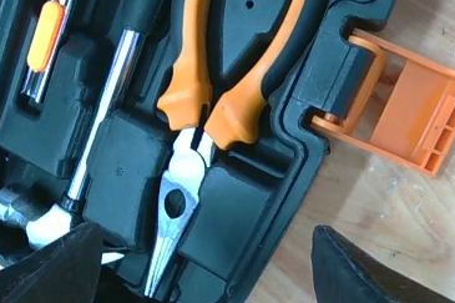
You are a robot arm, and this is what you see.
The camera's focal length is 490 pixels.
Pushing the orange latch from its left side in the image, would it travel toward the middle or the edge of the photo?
the edge
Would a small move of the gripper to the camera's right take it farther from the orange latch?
no
